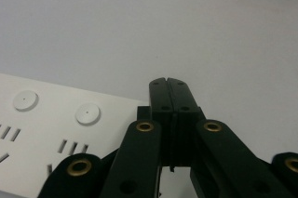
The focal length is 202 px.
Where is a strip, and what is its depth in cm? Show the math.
Location: (24, 133)
Edges: (28, 196), (50, 84)
Size in the image = √((50 − 28)² + (196 − 84)²) = 114 px
Actual size ≈ 6.8 cm
Distance from the camera = focal length × actual size ÷ size in the image = 202 × 6.8 ÷ 114 = 12.0 cm
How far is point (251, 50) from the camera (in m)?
0.19
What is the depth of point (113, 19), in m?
0.22
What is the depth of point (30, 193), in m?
0.10
